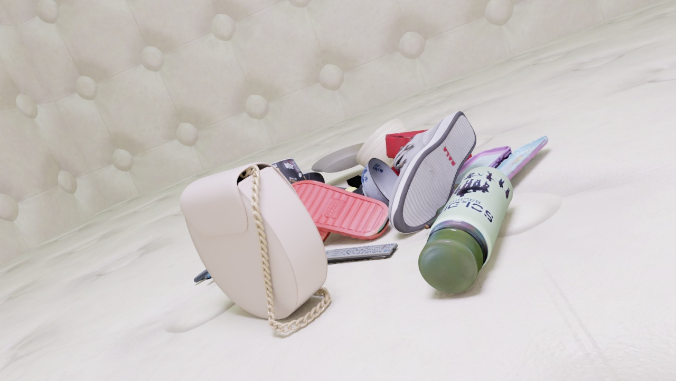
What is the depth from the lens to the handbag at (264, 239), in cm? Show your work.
Edge pixels: (220, 172), (298, 330)
True size across the line of sight ~ 23.7 cm
Size in the image = sqrt((298 - 220)**2 + (330 - 172)**2) = 176 px
Focal length ~ 480 px
Distance from the camera = focal length * true size / size in the image = 480 * 23.7 / 176 = 64.6 cm
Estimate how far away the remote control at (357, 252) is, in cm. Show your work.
Edge pixels: (326, 256), (396, 249)
True size across the line of sight ~ 10.9 cm
Size in the image = sqrt((396 - 326)**2 + (256 - 249)**2) = 70 px
Distance from the camera = focal length * true size / size in the image = 480 * 10.9 / 70 = 74.7 cm
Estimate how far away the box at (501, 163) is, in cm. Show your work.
Edge pixels: (454, 188), (547, 137)
True size across the line of sight ~ 18.9 cm
Size in the image = sqrt((547 - 454)**2 + (188 - 137)**2) = 106 px
Distance from the camera = focal length * true size / size in the image = 480 * 18.9 / 106 = 85.6 cm
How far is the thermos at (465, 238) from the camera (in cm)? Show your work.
Edge pixels: (502, 173), (433, 288)
True size across the line of sight ~ 17.1 cm
Size in the image = sqrt((502 - 433)**2 + (288 - 173)**2) = 134 px
Distance from the camera = focal length * true size / size in the image = 480 * 17.1 / 134 = 61.3 cm
